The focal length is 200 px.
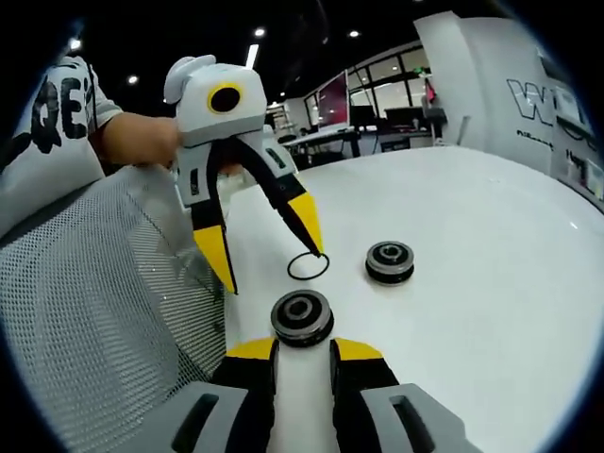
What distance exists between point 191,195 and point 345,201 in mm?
250

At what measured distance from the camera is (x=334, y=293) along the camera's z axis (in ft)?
0.525

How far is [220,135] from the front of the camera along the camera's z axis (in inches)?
5.64

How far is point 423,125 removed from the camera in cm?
185.4

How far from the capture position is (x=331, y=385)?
87 millimetres

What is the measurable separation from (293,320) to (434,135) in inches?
99.51

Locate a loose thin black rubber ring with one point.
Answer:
[306, 278]

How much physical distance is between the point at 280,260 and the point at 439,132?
253.9cm

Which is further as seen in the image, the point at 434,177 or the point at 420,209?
the point at 434,177

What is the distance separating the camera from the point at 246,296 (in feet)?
0.583

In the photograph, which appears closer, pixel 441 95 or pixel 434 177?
pixel 434 177

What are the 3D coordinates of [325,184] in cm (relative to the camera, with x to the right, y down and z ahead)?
(4.8, -12.6, 43.5)

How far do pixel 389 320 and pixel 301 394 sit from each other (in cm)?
7.8

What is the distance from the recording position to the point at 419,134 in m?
1.714

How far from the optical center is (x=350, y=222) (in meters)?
0.259

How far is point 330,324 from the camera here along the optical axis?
0.404 ft

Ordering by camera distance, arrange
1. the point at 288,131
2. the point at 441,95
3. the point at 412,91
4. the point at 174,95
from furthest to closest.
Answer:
the point at 288,131 → the point at 412,91 → the point at 441,95 → the point at 174,95

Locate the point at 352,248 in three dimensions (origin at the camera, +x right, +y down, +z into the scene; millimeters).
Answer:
(52, 9, 208)
